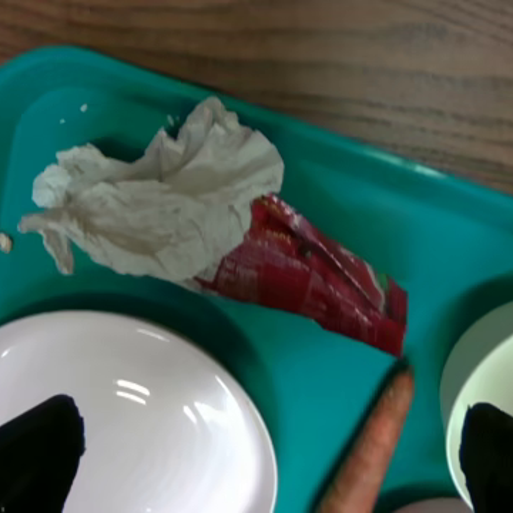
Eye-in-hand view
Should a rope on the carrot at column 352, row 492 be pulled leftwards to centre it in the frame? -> yes
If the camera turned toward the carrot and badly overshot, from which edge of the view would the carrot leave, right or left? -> left
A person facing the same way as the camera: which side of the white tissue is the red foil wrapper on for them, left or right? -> right
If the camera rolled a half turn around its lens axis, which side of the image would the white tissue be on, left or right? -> right
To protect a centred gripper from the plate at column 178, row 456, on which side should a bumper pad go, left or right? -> left
